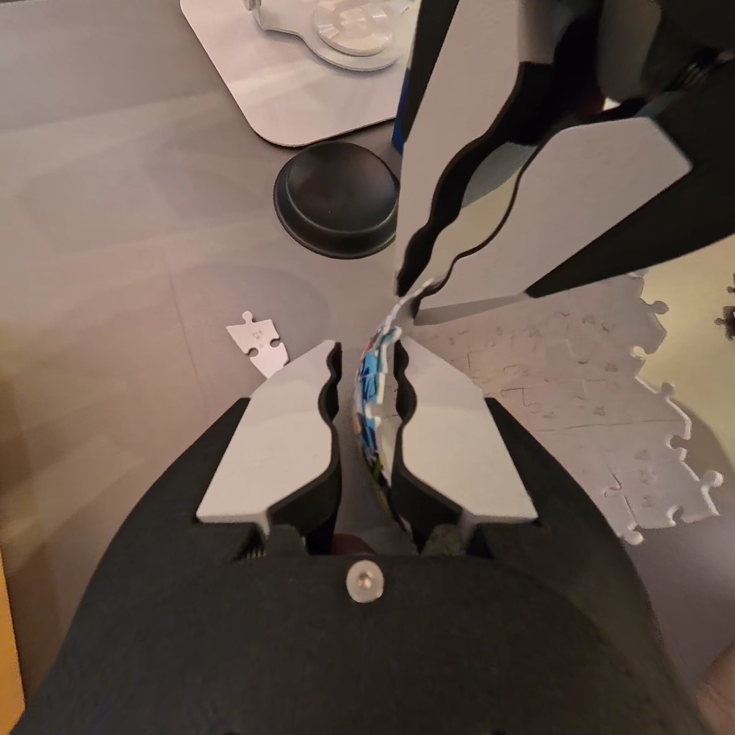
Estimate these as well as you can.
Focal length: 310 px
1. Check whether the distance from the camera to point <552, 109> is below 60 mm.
No
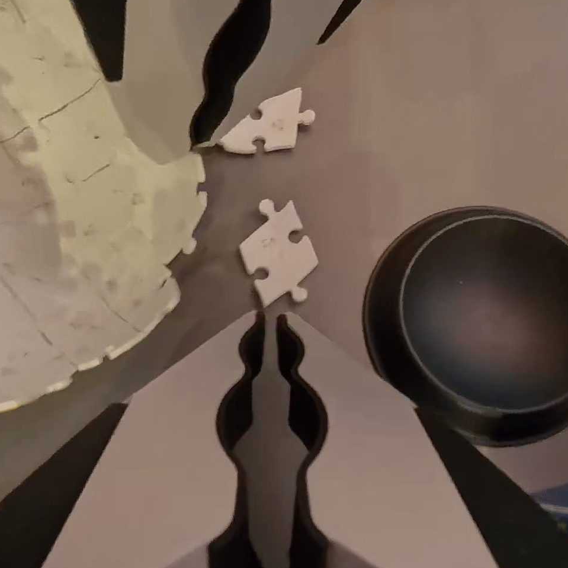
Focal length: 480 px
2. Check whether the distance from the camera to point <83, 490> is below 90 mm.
Yes
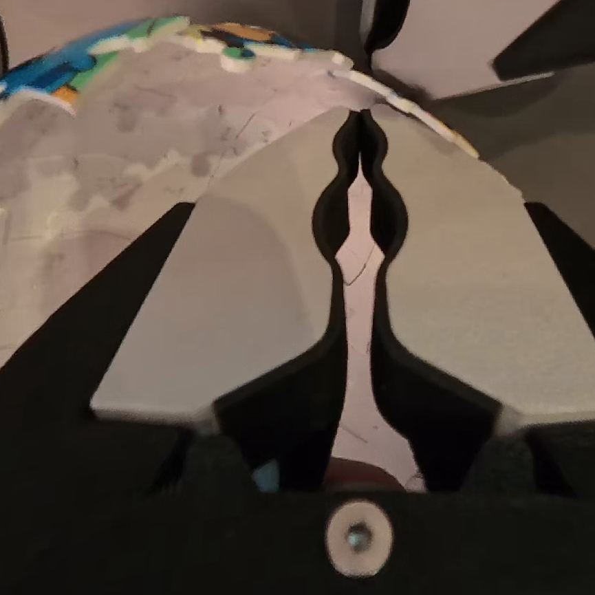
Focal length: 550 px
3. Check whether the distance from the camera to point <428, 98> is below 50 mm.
No
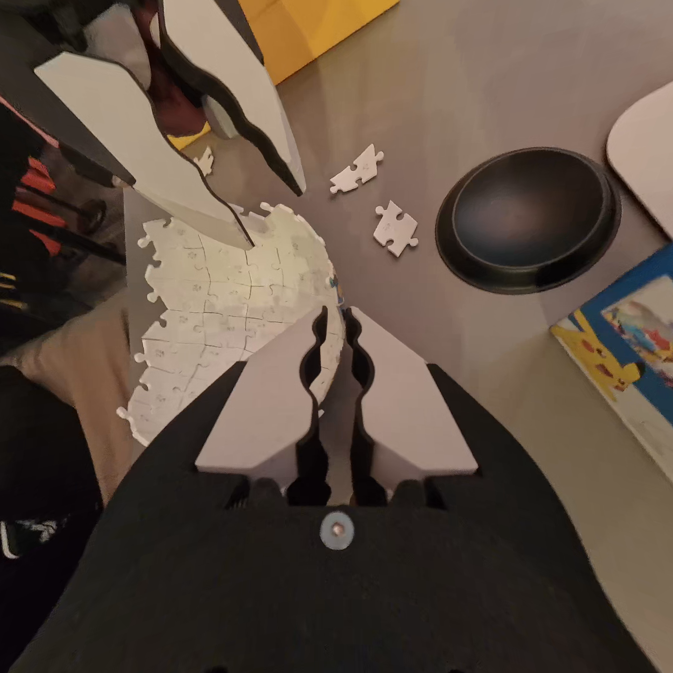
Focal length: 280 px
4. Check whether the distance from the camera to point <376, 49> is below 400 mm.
Yes
